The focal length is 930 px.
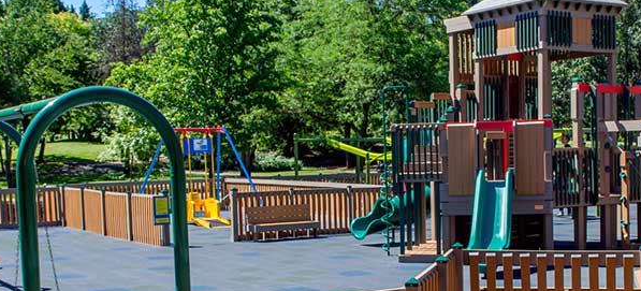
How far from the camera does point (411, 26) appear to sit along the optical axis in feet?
147

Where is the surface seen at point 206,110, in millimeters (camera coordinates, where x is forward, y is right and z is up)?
(38210, -4566, 1413)

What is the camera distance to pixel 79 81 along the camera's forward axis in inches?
2303

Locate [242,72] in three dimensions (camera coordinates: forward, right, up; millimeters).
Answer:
(39589, -3249, 3039)

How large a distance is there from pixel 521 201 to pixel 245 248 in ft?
20.2

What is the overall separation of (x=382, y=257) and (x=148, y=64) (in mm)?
27959

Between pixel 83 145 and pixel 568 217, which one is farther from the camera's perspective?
pixel 83 145

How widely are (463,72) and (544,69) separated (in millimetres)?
3578

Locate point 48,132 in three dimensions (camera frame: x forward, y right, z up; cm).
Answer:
(5932, -1678, 75)

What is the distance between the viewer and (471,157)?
16.0m

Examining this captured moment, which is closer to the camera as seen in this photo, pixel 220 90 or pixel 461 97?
pixel 461 97

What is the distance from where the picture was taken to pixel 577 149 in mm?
16357

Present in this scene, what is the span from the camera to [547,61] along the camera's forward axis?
17.7m

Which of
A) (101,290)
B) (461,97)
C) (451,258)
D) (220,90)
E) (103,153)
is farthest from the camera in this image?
(103,153)

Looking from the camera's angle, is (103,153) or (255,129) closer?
(255,129)

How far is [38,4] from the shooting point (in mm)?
57885

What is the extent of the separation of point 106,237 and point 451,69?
8.95 metres

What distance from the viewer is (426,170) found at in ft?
54.4

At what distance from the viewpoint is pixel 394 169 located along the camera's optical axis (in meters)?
16.7

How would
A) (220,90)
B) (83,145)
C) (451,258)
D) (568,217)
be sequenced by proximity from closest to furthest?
(451,258)
(568,217)
(220,90)
(83,145)

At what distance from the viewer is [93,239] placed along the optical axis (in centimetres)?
2183

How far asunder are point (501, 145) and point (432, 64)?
93.0 ft

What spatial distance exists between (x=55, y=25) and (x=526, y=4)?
44591 mm
